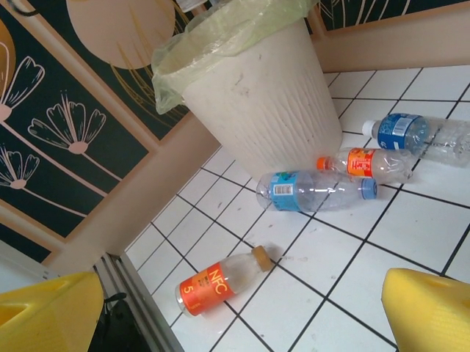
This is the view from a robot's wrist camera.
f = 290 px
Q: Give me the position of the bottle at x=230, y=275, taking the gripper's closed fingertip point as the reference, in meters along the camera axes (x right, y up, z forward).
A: (-0.008, -0.115, 0.357)
